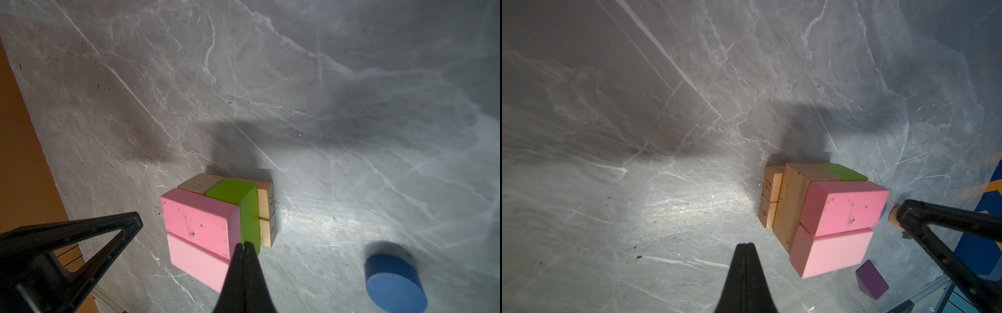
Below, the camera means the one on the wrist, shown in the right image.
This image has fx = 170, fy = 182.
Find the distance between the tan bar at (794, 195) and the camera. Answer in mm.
127 mm.
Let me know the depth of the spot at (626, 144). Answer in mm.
108 mm.
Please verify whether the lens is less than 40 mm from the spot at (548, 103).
No.
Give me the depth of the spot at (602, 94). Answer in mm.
97 mm.
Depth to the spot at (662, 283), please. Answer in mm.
147 mm.
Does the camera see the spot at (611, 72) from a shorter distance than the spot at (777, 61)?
Yes.
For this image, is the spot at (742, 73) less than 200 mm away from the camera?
Yes.
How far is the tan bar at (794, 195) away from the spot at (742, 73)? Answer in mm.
89 mm.
